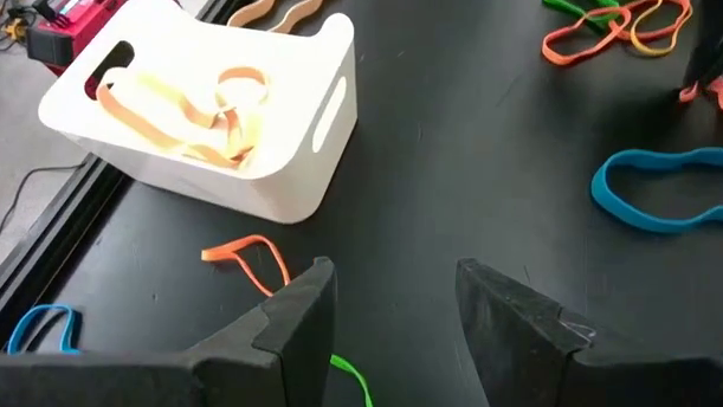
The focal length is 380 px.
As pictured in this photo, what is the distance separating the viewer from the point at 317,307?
79 millimetres

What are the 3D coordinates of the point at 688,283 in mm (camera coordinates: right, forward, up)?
(199, 230, -49)

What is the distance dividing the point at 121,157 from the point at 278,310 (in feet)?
0.82

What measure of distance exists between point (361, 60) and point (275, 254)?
19.8 cm

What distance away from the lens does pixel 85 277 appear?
28.9cm

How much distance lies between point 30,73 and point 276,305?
235.0 cm

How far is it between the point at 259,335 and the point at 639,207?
281 millimetres

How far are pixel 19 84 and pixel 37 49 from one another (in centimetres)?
70.5

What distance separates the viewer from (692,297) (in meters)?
0.23

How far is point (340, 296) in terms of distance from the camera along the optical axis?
25.7 centimetres

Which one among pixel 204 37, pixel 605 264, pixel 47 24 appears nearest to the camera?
pixel 605 264

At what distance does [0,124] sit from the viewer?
1637 millimetres

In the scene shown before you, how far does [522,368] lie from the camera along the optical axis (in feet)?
0.22

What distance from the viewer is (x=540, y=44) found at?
33.5 cm

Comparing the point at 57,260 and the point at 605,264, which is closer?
the point at 605,264

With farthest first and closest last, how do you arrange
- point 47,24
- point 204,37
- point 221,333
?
point 47,24 > point 204,37 > point 221,333

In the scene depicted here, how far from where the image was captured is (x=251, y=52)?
0.31m

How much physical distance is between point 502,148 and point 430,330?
0.484 ft

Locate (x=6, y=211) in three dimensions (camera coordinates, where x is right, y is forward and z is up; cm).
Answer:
(-132.8, 142.2, -2.9)

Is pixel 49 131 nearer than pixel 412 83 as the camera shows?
No

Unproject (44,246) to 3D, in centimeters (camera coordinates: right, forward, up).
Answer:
(-23.9, 28.6, -3.3)

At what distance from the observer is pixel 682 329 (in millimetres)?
219

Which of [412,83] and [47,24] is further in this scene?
[47,24]
